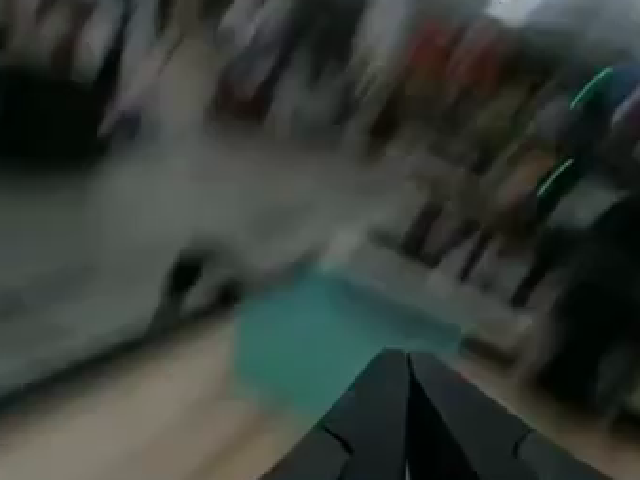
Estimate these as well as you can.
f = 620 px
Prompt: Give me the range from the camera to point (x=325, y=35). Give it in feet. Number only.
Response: 16.1

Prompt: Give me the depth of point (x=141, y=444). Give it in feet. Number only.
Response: 1.5

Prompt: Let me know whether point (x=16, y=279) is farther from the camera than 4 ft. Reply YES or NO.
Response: YES.

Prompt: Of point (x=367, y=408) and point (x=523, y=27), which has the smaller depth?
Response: point (x=367, y=408)

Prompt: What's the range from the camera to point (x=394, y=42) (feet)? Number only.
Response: 15.7

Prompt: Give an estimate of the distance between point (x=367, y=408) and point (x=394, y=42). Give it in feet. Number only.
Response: 16.4

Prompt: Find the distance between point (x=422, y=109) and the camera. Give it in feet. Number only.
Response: 15.8

